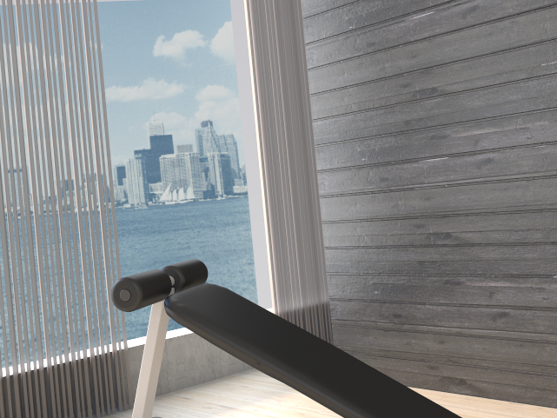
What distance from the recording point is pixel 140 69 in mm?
32413

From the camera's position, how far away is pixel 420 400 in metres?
1.94

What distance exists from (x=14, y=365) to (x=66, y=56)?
1.35 metres

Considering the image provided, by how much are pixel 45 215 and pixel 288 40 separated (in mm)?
28824

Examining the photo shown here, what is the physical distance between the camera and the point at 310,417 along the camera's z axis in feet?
10.4

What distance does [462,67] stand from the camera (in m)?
3.16

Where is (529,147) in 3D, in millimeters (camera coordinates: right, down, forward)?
(966, -238, 2977)

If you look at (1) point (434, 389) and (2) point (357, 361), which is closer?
(2) point (357, 361)

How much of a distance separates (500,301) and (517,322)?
0.35 feet

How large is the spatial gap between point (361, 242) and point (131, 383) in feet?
4.16

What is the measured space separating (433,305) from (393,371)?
0.40 meters

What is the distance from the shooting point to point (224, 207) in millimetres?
33200

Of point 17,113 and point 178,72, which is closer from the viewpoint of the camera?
point 17,113

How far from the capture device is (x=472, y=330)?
323 cm

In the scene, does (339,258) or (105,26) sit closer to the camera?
(339,258)

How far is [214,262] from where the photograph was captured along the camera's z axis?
33086 mm

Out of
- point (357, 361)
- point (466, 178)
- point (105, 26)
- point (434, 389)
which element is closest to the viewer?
point (357, 361)

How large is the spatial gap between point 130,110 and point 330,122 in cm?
2958

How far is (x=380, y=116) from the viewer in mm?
3490

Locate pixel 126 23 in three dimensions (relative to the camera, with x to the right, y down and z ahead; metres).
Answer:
(-6.44, -7.87, 32.28)

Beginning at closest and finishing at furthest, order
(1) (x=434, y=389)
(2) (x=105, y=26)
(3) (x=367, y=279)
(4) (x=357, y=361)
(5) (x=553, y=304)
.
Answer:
(4) (x=357, y=361) → (5) (x=553, y=304) → (1) (x=434, y=389) → (3) (x=367, y=279) → (2) (x=105, y=26)

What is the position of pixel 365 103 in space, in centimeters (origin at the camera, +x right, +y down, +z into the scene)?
(40, -49, 355)

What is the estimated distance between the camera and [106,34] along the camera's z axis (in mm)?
32100
